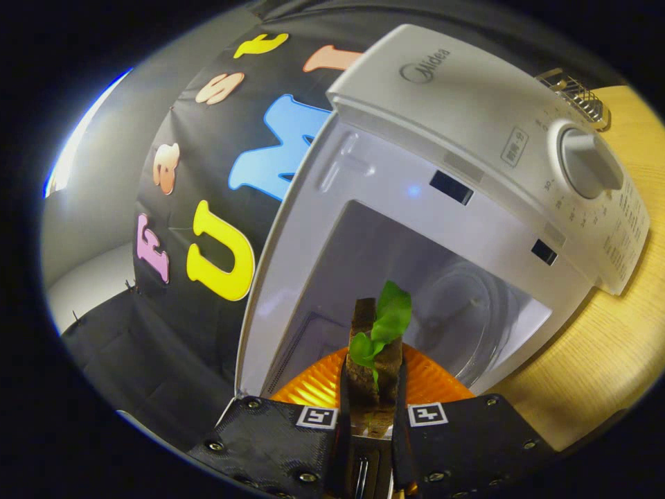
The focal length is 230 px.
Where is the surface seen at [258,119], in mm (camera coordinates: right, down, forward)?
(-235, -428, 533)

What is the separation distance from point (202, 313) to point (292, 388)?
92.8 centimetres

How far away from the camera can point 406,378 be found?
8.6 centimetres

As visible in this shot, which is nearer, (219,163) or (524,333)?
(524,333)

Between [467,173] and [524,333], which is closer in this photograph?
[467,173]

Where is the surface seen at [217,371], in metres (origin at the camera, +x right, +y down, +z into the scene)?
(-0.583, 0.640, 0.829)

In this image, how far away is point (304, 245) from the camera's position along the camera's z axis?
10.8cm

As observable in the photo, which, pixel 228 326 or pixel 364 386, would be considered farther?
pixel 228 326

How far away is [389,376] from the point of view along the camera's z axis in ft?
0.304

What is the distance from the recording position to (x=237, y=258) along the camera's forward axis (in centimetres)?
67.7

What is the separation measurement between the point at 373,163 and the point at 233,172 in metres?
0.644

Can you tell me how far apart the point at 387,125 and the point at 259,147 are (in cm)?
59.5

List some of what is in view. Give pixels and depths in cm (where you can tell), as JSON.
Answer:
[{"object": "clear glass turntable", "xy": [470, 325]}, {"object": "pale wooden worktop", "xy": [623, 333]}, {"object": "white microwave", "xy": [470, 118]}, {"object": "round dial", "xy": [589, 163]}, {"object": "green leaf", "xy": [385, 323]}, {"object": "orange ribbed plate", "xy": [433, 382], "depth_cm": 8.0}]

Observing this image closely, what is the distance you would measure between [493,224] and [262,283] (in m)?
0.123

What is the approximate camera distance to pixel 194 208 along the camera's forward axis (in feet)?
2.240

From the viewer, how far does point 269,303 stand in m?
0.125

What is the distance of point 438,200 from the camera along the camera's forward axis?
3.50 inches

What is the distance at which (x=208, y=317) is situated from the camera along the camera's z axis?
2.636 ft
